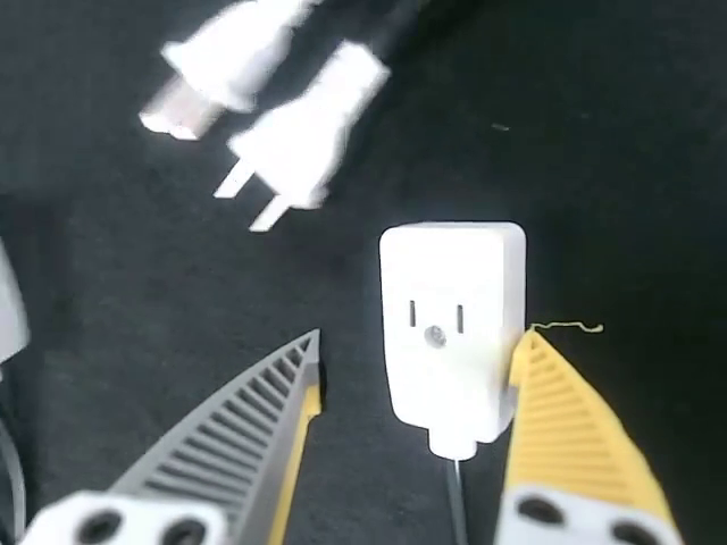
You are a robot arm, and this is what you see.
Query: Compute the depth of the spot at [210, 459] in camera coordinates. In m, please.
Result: approx. 0.087 m
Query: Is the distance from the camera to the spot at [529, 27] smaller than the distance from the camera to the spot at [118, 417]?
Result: yep
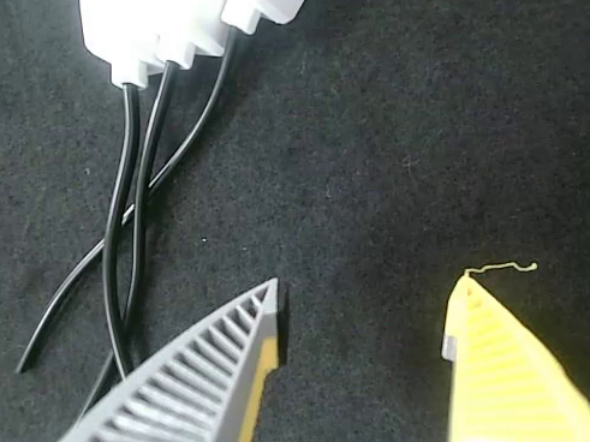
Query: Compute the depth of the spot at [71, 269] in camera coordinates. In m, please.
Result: approx. 0.190 m
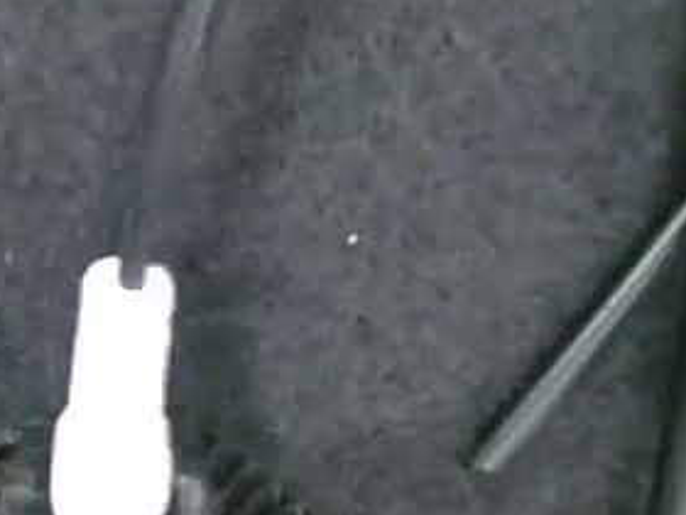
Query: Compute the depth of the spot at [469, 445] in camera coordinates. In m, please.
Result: approx. 0.124 m
